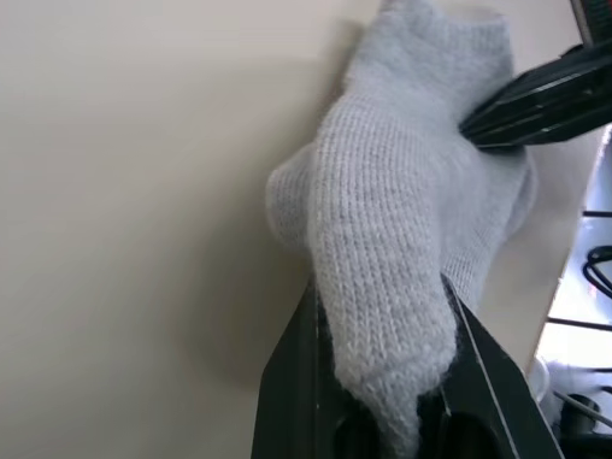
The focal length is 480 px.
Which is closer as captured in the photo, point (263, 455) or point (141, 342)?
point (263, 455)

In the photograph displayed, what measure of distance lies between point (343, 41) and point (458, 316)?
4.38 inches

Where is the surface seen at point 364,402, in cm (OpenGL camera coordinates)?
(0.7, -2.1, -5.8)

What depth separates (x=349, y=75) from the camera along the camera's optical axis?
0.436ft

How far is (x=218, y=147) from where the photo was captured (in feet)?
0.377

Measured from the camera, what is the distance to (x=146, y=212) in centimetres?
10.3

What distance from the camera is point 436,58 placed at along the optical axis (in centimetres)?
15.4

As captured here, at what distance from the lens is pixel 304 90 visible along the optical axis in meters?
0.136

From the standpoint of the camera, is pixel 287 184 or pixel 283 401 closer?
pixel 283 401

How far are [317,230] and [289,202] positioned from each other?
21 millimetres

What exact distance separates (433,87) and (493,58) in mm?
30

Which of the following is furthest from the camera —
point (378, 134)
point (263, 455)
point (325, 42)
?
point (325, 42)

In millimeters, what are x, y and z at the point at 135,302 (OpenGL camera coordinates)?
(-35, -15, -99)

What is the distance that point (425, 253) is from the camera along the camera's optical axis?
6.8 cm

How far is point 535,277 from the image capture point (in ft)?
0.672

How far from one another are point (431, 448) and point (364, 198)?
35 mm

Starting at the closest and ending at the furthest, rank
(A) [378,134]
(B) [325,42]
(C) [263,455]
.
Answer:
(C) [263,455], (A) [378,134], (B) [325,42]

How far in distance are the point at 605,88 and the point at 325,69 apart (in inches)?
4.26

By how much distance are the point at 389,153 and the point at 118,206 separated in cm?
5.8

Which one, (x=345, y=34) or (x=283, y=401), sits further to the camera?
(x=345, y=34)

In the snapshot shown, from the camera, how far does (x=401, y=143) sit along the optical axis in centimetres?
8.7

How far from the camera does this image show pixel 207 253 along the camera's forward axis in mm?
108

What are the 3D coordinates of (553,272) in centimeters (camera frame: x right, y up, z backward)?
(11.3, -2.0, -21.4)
